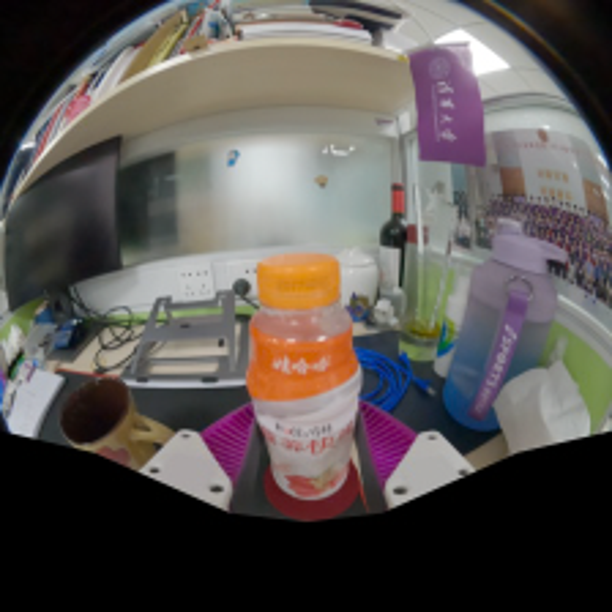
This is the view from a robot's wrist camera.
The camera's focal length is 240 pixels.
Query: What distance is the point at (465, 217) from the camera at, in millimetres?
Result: I'd estimate 291mm.
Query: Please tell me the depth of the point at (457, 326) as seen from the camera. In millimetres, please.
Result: It's roughly 261mm from the lens.
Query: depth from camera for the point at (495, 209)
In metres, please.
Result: Close to 0.222m.
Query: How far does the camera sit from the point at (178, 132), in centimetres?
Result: I'd say 35.3cm.
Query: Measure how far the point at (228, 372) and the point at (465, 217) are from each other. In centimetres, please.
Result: Approximately 42.8cm.
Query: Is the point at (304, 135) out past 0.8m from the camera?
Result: No
